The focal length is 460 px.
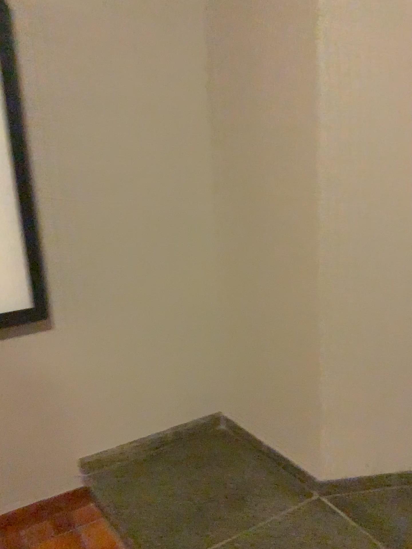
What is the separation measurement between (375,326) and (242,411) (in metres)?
0.80

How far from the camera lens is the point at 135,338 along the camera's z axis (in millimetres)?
1998

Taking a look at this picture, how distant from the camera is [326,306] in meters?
1.62

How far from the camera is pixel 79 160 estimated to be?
175 centimetres

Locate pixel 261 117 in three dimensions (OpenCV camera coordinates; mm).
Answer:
(204, -543, 1647)

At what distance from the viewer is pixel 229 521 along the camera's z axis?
1627 millimetres

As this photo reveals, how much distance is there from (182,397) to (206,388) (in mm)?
119

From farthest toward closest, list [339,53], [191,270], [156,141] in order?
[191,270], [156,141], [339,53]

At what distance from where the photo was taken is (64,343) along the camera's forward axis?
6.05 feet

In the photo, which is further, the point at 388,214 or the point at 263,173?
the point at 263,173

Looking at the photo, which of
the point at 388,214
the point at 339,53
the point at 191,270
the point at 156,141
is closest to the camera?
the point at 339,53

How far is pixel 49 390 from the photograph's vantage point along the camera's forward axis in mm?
1848

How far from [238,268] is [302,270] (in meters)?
0.41

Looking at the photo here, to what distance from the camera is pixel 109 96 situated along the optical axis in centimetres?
176

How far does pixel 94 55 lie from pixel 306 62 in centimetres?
79

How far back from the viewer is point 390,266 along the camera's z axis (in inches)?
62.3

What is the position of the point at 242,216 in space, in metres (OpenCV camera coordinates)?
(0.16, -0.22, 1.90)

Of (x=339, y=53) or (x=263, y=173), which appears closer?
(x=339, y=53)

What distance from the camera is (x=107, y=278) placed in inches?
74.3

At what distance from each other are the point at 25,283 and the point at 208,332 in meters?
0.83

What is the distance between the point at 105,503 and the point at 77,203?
116 cm

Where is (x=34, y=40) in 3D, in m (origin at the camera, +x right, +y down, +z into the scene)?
(-0.59, -0.79, 1.59)

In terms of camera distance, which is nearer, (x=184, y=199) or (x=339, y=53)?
(x=339, y=53)
